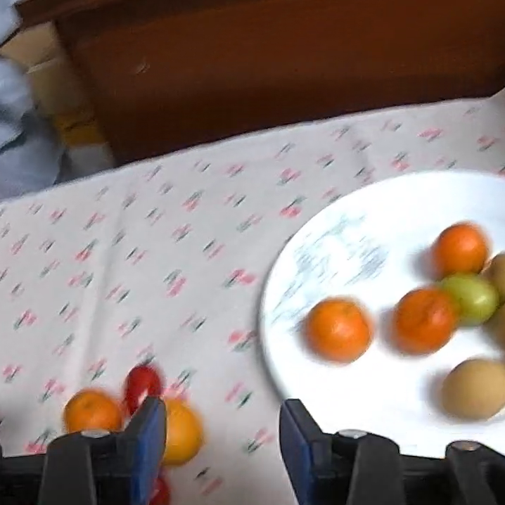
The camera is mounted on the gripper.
Operator: Should I tell a person facing the camera to turn to their right from the red tomato at pixel x=141, y=380 to find the green fruit at pixel x=473, y=295?
Robot: No.
Operator: If the image were rotated 180 degrees, which side of the orange at pixel x=337, y=326 would the green fruit at pixel x=473, y=295 be on, right or left?
Robot: Left.
Operator: Suppose the image were accidentally flipped left-to-right. On which side of centre would the orange at pixel x=337, y=326 then be, right or left?
Robot: Left.
Operator: If objects were handed over in order from the top of the image to the bottom, which of the red tomato at pixel x=141, y=380 or the green fruit at pixel x=473, y=295 would be handed over first?
Robot: The green fruit.
